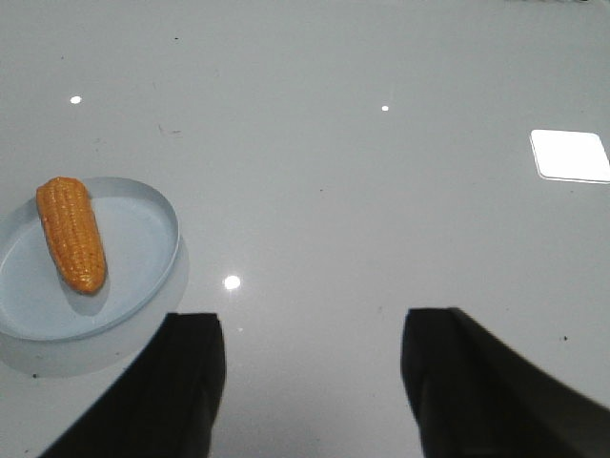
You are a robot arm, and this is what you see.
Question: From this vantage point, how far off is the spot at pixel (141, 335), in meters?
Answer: 0.399 m

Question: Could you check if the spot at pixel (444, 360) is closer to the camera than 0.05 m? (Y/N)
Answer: N

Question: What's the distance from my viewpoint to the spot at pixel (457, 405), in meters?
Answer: 0.083 m

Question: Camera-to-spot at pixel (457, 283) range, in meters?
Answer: 0.423 m

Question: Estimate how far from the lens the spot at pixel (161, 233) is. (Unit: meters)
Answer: 0.469 m

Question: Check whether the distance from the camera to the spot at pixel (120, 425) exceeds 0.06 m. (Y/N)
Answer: Y

